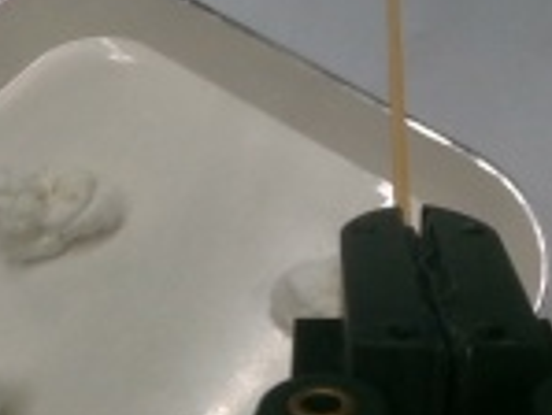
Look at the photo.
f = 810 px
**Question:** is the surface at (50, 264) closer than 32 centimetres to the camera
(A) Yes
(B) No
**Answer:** A

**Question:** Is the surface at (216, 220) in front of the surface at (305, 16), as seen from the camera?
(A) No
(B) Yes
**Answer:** B

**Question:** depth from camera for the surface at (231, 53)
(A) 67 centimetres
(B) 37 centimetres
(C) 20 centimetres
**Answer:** C

